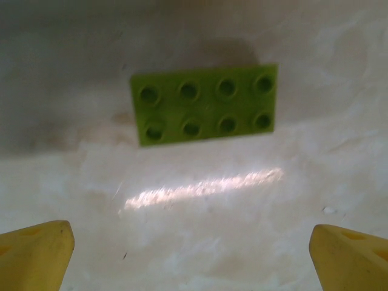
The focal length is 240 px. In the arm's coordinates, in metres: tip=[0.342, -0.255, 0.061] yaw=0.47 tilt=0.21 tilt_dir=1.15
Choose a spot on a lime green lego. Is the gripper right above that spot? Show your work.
Lime green lego: pixel (204, 104)
Where the gripper would land: (178, 182)
Error right in the picture ≈ 0.010 m
Error up in the picture ≈ 0.048 m
Picture right, in the arm's axes = (cos(yaw), sin(yaw)) = (cos(0.47), sin(0.47)) = (0.892, 0.453)
Picture up, in the arm's axes = (-sin(yaw), cos(yaw)) = (-0.453, 0.892)
Move = error right × picture right + error up × picture up = 0.010 × (0.892, 0.453) + 0.048 × (-0.453, 0.892) = (-0.013, 0.047) m
New position = tip + move = (0.342, -0.255) + (-0.013, 0.047) = (0.329, -0.208) m
Distance to move = √((-0.013)² + 0.047²) = 0.049 m
Lined up (within 0.02 m)? 0.049 ≥ 0.02, so no
